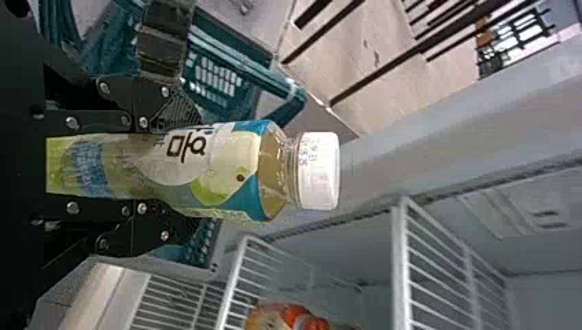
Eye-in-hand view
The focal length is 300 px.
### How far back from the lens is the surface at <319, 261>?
approximately 59.0 centimetres

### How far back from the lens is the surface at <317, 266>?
approximately 61.6 centimetres

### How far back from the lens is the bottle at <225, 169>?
approximately 13.8 centimetres

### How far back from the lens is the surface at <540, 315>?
approximately 44.5 centimetres

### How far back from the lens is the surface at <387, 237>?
approximately 43.9 centimetres

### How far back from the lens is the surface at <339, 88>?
approximately 142.2 centimetres

